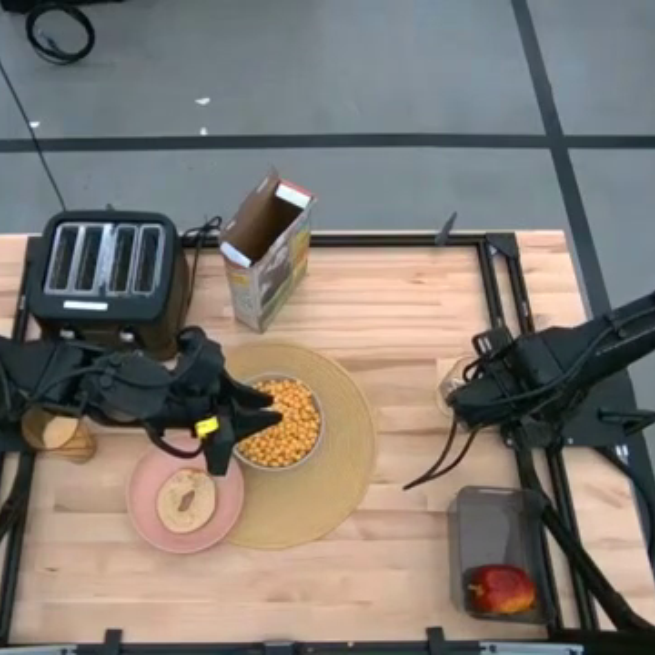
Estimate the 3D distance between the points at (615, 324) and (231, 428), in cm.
47.0
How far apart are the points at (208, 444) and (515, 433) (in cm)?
49.0
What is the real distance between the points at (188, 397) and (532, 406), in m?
0.417
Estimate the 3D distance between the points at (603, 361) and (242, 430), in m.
0.550
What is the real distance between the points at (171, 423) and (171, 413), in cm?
1.3
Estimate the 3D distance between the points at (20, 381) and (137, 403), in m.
0.147
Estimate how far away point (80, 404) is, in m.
0.585
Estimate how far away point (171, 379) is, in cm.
64.8
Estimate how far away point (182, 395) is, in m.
0.626
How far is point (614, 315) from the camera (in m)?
0.688
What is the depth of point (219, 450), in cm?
58.7
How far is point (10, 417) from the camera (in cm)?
90.7
